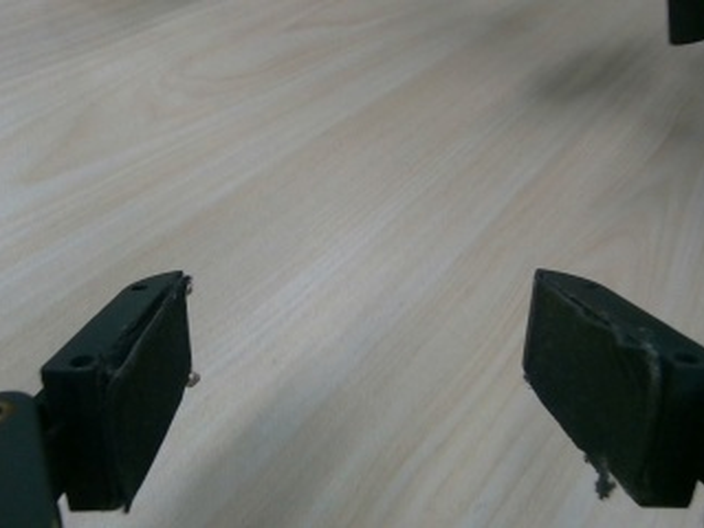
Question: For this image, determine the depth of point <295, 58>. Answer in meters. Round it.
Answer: 0.24 meters.

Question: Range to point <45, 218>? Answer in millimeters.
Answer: 159 millimeters.

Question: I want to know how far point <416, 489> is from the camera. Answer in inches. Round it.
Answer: 5 inches.

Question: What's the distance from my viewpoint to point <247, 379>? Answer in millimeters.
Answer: 141 millimeters.

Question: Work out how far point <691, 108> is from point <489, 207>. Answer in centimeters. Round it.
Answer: 17 centimeters.

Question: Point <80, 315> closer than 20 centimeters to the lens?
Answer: Yes.

